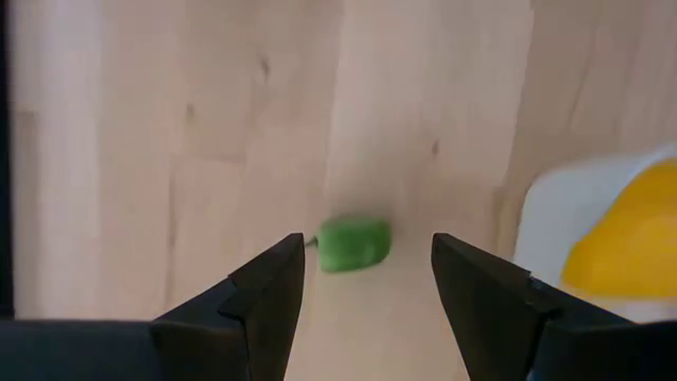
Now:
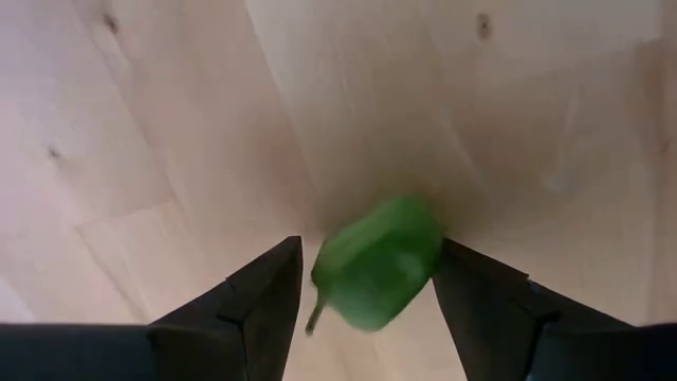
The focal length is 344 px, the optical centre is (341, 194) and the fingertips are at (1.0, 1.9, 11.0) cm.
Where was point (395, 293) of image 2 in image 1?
[353, 259]
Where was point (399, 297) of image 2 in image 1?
[354, 262]
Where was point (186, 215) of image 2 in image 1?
[244, 175]
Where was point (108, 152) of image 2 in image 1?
[221, 122]
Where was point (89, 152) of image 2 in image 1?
[210, 116]
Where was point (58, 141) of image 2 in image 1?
[198, 104]
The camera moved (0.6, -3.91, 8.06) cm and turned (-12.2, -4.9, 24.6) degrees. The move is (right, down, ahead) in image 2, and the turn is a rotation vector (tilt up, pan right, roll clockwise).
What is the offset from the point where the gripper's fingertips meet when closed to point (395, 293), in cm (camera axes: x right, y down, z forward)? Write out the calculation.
In image 1: (353, 259)
Lens distortion: small
Corrected for the turn = (353, 259) rotated by (12.2, 4.9, -24.6) degrees = (392, 170)
Disparity in y = 170 - 293 = -123 px
Pixels from centre = 170 - 194 = -24 px
Depth = (focal length × move down - pixels from centre × move ahead) / disparity = (344 × (-3.91) - (-24) × 8.06) / (-123) = (-1345.04 - (-193.44)) / (-123) = -1151.6 / (-123) = 9.4 cm
Right of the camera = (x - centre x) × depth / focal length = (395 - 341) × 9.4 / 344 = 1.5 cm
Down from the camera = (y - centre y) × depth / focal length = (293 - 194) × 9.4 / 344 = 2.7 cm
From the fingertips = (right, down, depth) - fingertips = (1.5, 2.7, 9.4) - (1.0, 1.9, 11.0) = (0.5, 0.8, -1.6) cm
Would the fingertips close on that exact spot? yes
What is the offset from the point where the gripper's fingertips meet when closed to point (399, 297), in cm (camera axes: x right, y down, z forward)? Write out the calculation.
In image 1: (354, 262)
Lens distortion: small
Corrected for the turn = (354, 262) rotated by (12.2, 4.9, -24.6) degrees = (394, 173)
Disparity in y = 173 - 297 = -124 px
Pixels from centre = 173 - 194 = -21 px
Depth = (focal length × move down - pixels from centre × move ahead) / disparity = (344 × (-3.91) - (-21) × 8.06) / (-124) = (-1345.04 - (-169.26)) / (-124) = -1175.78 / (-124) = 9.5 cm
Right of the camera = (x - centre x) × depth / focal length = (399 - 341) × 9.5 / 344 = 1.6 cm
Down from the camera = (y - centre y) × depth / focal length = (297 - 194) × 9.5 / 344 = 2.8 cm
From the fingertips = (right, down, depth) - fingertips = (1.6, 2.8, 9.5) - (1.0, 1.9, 11.0) = (0.6, 0.9, -1.5) cm
Would the fingertips close on that exact spot? yes
